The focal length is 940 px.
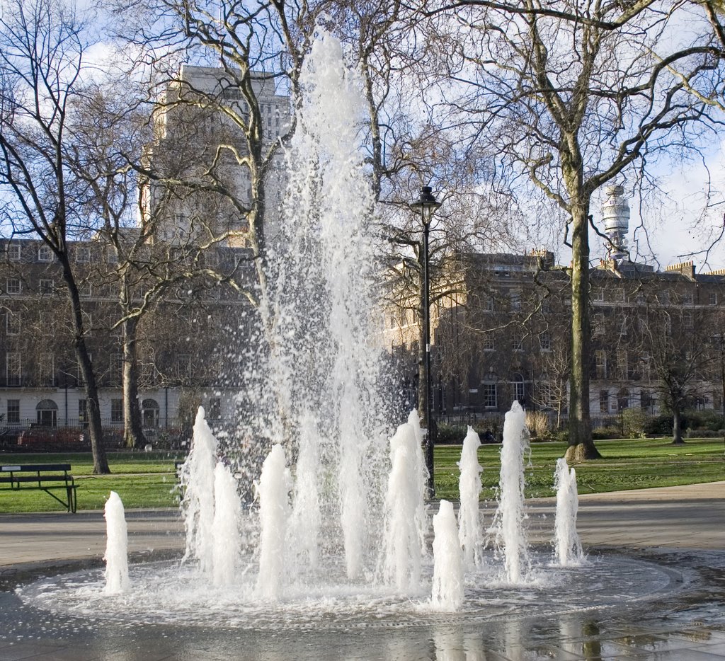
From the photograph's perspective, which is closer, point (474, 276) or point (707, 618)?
point (707, 618)

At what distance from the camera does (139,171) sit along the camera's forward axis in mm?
25188

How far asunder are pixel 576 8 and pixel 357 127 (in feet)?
12.2

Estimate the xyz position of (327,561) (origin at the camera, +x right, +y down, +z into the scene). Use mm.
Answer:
(-407, 2686, 10914)

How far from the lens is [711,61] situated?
56.5ft

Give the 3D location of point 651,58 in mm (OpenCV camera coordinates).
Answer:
(4887, -4600, 15875)

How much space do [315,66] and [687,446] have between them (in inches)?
1296

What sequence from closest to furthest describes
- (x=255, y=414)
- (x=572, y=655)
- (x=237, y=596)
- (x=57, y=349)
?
(x=572, y=655) → (x=237, y=596) → (x=255, y=414) → (x=57, y=349)

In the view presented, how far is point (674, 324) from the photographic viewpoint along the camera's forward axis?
50312 millimetres

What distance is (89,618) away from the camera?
25.4 feet

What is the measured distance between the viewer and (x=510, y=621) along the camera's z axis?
7211 mm

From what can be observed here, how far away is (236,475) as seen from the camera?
59.8 ft

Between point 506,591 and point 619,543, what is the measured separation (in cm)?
372

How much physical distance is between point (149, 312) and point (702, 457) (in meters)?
20.5

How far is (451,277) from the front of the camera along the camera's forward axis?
1283 inches

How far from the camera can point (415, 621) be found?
731 cm

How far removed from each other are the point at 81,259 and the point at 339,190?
3215 centimetres

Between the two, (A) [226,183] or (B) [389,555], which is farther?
(A) [226,183]

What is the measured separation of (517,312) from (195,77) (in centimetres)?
1425

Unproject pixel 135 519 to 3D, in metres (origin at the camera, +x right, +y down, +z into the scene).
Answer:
(-3.84, 3.20, 15.91)

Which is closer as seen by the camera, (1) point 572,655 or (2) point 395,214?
(1) point 572,655

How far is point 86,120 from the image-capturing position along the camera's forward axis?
29000 mm

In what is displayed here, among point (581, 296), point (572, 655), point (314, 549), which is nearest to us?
point (572, 655)
